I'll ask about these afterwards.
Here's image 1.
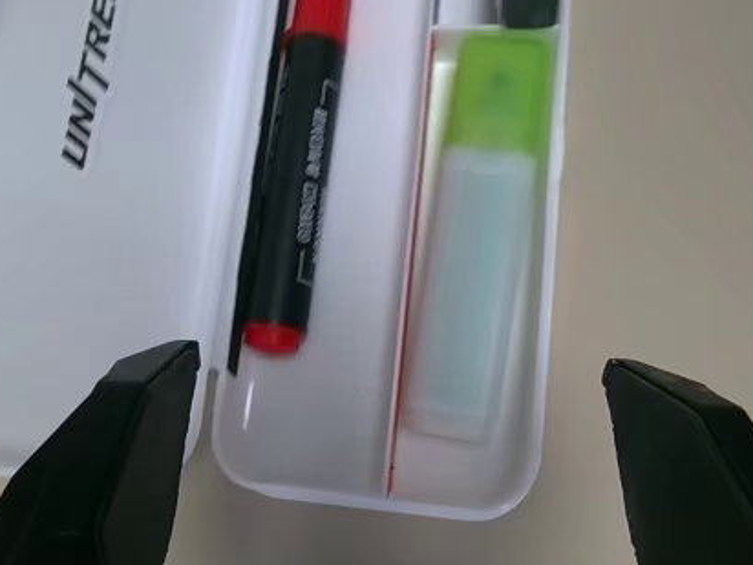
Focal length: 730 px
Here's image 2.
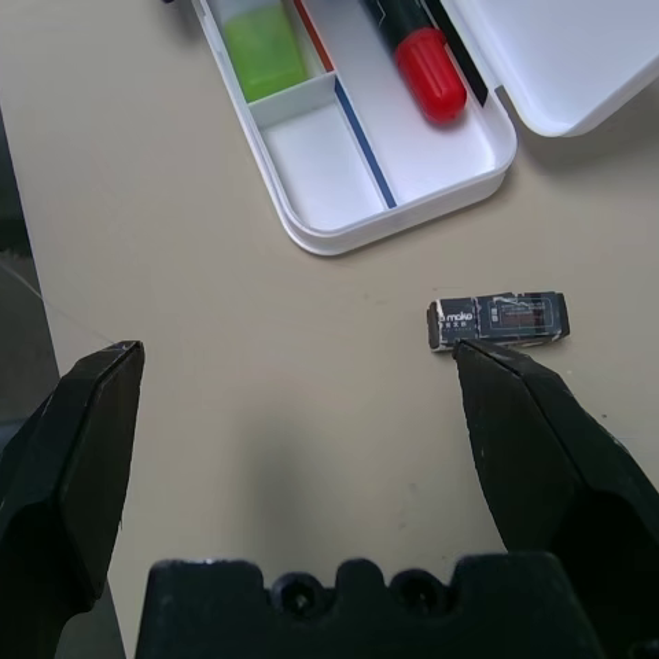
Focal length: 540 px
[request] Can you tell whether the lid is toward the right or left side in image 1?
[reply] Left
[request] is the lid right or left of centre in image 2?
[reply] Right
